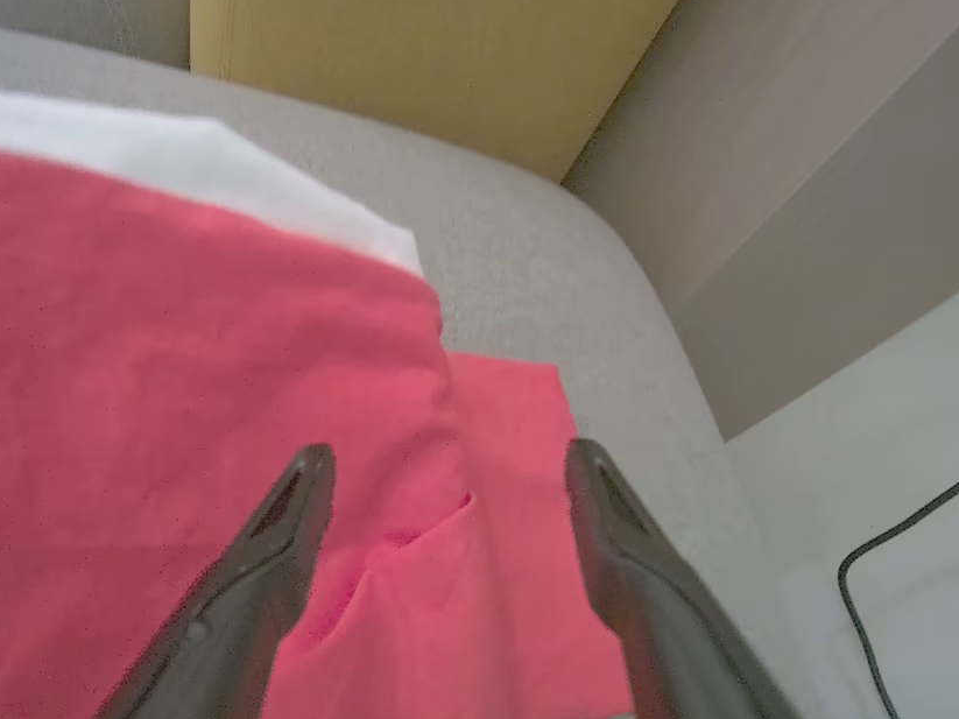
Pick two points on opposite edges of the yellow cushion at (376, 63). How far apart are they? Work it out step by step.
True size ~ 31.2 cm
Endpoints: (192, 63), (635, 63)
Size in the image = 635 - 192 = 443 px
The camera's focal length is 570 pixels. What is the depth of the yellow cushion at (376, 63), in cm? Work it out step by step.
Depth = focal length * true size / size in the image = 570 * 31.2 / 443 = 40.1 cm
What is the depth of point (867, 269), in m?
0.406
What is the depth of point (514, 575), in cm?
16.2
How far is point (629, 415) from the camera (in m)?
0.283
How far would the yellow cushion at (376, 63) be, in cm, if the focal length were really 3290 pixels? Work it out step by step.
Depth = focal length * true size / size in the image = 3290 * 31.2 / 443 = 231.7 cm
